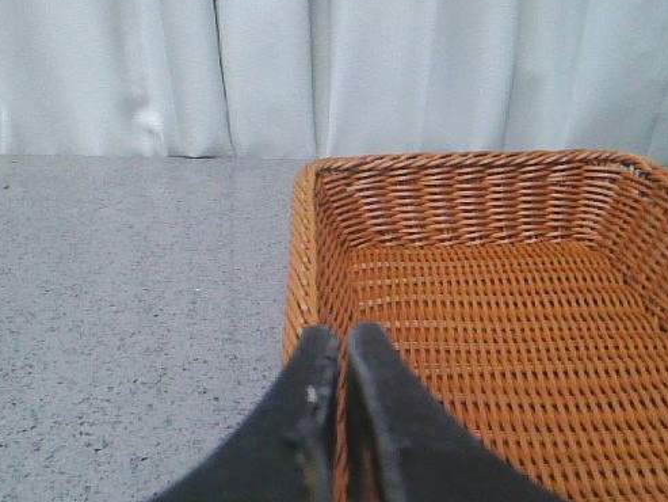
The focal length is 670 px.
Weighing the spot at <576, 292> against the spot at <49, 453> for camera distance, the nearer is the spot at <49, 453>.
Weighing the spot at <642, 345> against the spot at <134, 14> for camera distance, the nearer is the spot at <642, 345>.
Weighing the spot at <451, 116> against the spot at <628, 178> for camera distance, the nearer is the spot at <628, 178>.
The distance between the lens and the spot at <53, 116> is 63.5 cm.
